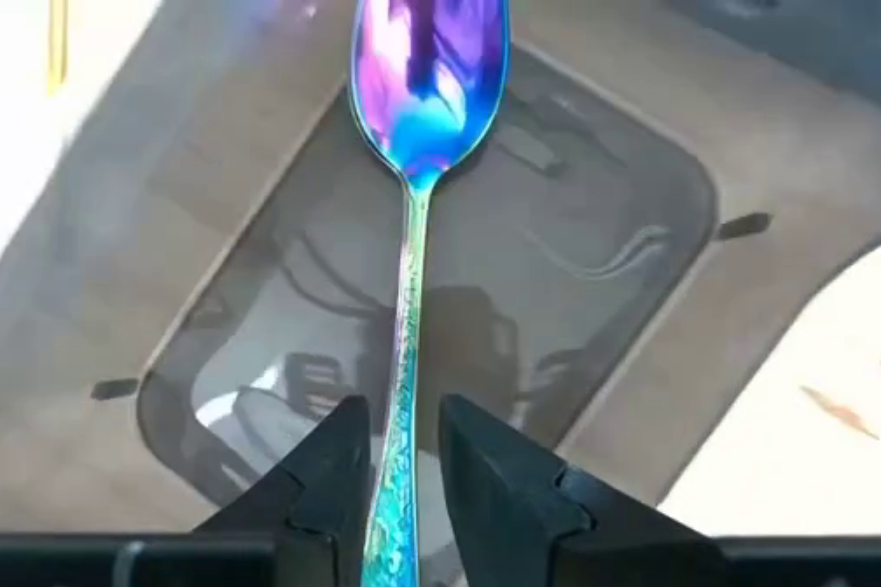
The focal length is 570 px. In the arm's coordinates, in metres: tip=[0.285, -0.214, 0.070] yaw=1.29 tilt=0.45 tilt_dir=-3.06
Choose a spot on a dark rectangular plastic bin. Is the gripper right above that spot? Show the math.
Dark rectangular plastic bin: at (624, 278)
Where the gripper would land: (429, 388)
Gap right in the picture: about 0.058 m
Gap up in the picture: about 0.033 m
Picture right, in the arm's axes = (cos(yaw), sin(yaw)) = (cos(1.29), sin(1.29)) = (0.277, 0.961)
Picture up, in the arm's axes = (-sin(yaw), cos(yaw)) = (-0.961, 0.277)
Move = gap right * picture right + gap up * picture up = 0.058 * (0.277, 0.961) + 0.033 * (-0.961, 0.277) = (-0.016, 0.065) m
Target = tip + move = (0.285, -0.214) + (-0.016, 0.065) = (0.269, -0.149) m
Distance to move = sqrt((-0.016)^2 + 0.065^2) = 0.067 m
Lined up (within 0.02 m)? 0.067 >= 0.02, so no
